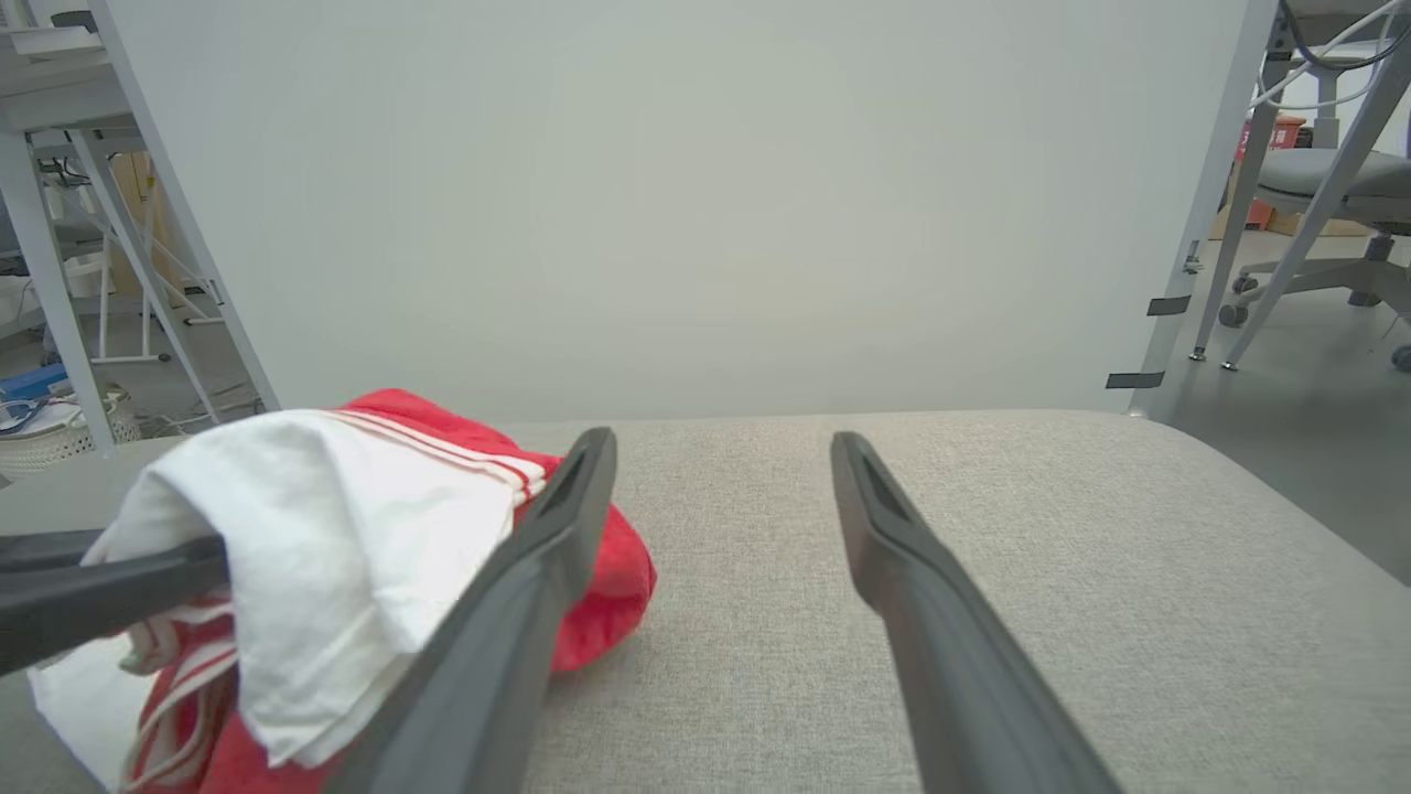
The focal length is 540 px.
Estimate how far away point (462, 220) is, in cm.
62.5
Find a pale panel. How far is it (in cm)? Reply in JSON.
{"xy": [663, 220], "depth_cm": 60.3}
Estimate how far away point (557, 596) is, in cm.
7.9
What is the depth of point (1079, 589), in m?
0.268
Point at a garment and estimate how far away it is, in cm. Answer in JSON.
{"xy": [363, 517], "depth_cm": 15.3}
